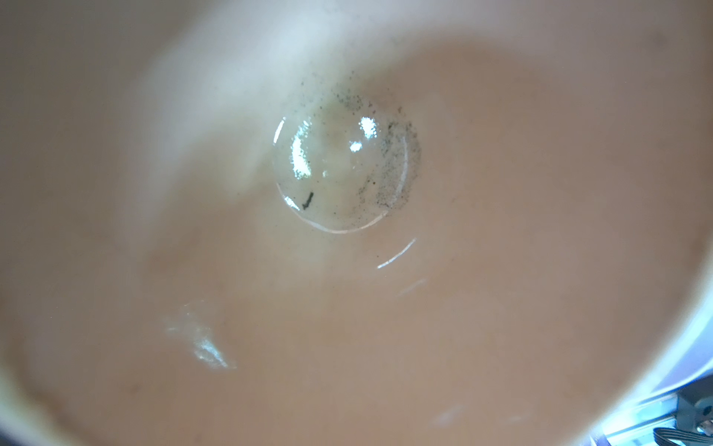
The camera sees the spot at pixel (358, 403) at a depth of 5.9 cm.
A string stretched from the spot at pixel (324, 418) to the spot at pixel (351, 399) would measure 0.9 cm.
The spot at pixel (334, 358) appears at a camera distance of 5.0 cm.
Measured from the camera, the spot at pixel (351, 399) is 5.9 cm away.
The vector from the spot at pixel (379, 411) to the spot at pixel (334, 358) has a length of 1.7 cm.
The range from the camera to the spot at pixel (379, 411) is 5.5 cm.
